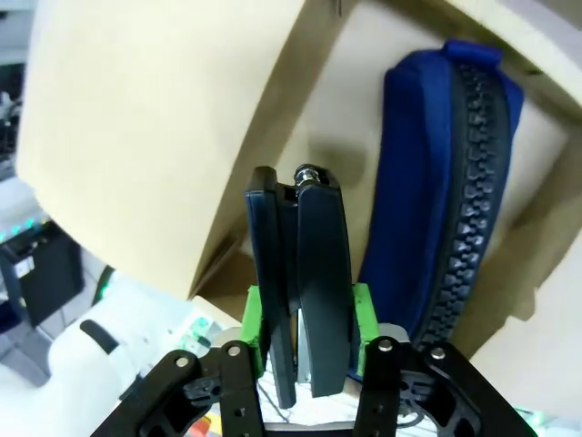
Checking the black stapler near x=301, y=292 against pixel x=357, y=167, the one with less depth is the black stapler near x=301, y=292.
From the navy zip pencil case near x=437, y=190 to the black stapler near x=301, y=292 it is 3.0 in.
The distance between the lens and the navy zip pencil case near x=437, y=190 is 5.5 in.
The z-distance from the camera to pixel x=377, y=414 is 2.9 in.
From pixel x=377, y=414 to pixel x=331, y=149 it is 7.4 in.
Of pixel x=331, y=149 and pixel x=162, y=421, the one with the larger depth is pixel x=331, y=149.
